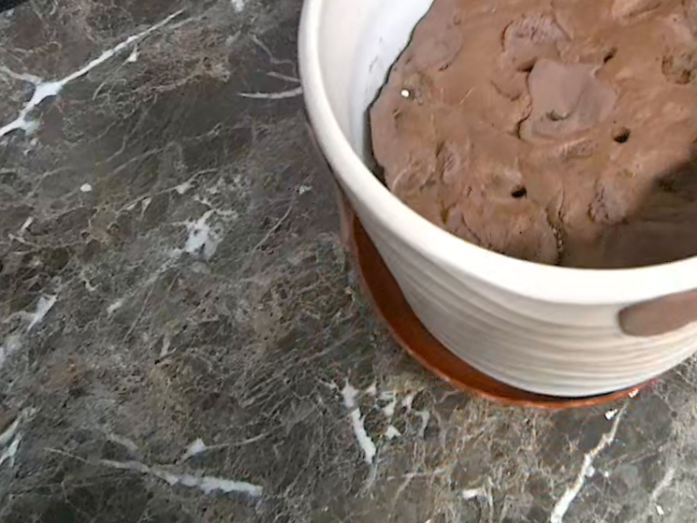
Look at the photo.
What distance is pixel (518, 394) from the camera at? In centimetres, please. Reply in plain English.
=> Pixel (518, 394) sits about 29.7cm away.
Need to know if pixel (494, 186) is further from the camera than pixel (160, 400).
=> No
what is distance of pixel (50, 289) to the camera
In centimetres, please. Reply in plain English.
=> It's about 41.8cm away.
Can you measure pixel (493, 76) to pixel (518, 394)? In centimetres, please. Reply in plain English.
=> 14.0cm or so.
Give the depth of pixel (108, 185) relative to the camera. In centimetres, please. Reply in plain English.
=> I'd estimate 43.7cm.
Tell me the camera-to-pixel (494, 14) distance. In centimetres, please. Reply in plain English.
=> It's about 27.0cm away.
